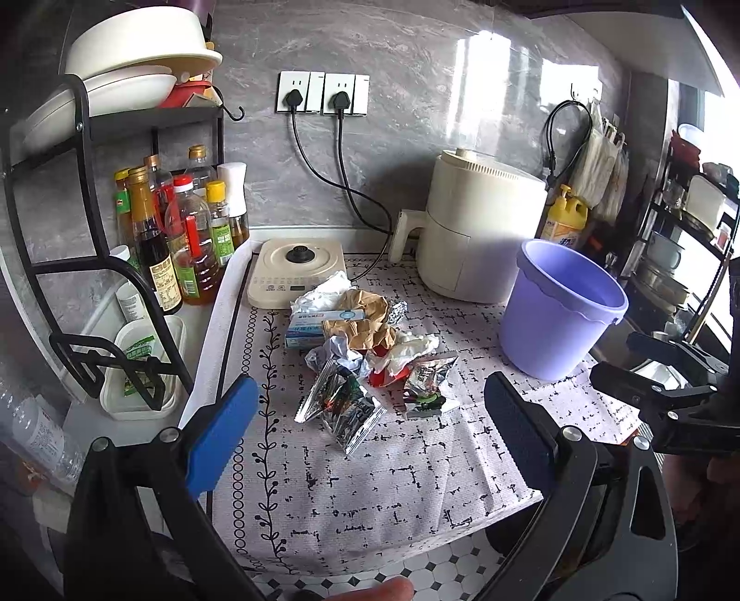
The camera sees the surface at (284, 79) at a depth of 0.407 m.
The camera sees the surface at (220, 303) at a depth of 0.405 m.
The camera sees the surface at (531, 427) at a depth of 0.073 m.
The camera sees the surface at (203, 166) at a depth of 0.456 m.
